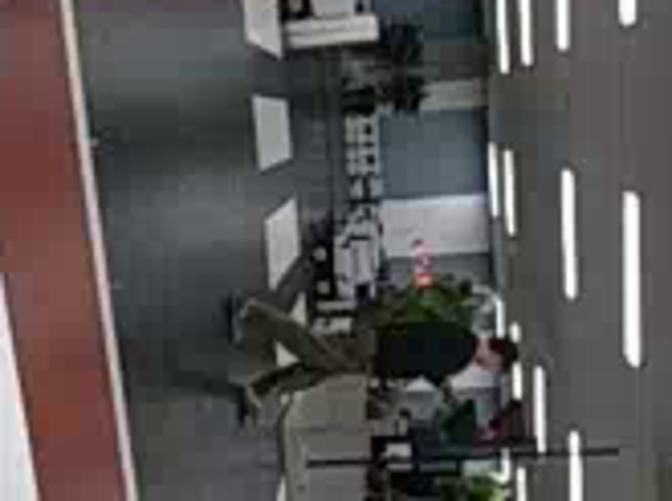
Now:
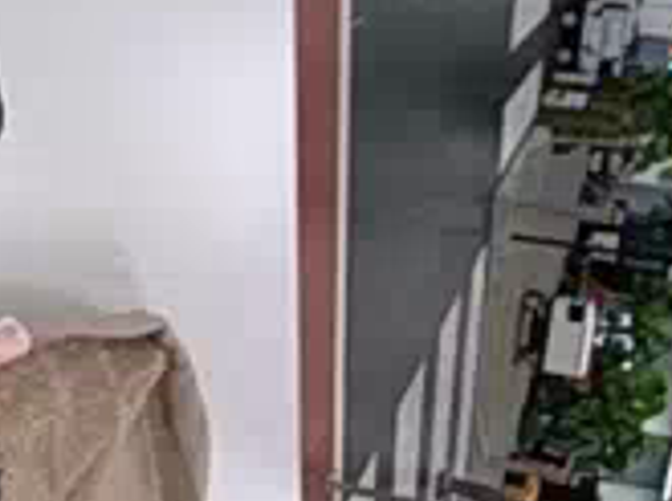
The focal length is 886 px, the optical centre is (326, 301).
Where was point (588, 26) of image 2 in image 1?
[338, 257]
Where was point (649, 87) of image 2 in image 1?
[405, 303]
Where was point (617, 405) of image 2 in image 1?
out of view
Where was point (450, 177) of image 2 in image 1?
[234, 414]
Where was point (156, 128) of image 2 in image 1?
out of view
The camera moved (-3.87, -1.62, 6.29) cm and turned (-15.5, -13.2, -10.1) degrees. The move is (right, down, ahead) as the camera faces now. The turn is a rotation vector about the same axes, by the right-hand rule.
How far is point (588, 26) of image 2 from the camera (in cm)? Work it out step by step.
Match in image 1: (338, 257)
Lens distortion: small
Corrected for the turn = (338, 257) rotated by (15.5, 13.2, 10.1) degrees = (584, 24)
Parallax in x = 584 − 588 = -4 px, too small to triangulate
Depth ≈ 878.3 cm
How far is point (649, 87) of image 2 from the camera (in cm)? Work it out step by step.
Match in image 1: (405, 303)
Lens distortion: small
Corrected for the turn = (405, 303) rotated by (15.5, 13.2, 10.1) degrees = (647, 86)
Parallax in x = 647 − 649 = -2 px, too small to triangulate
Depth ≈ 887.9 cm
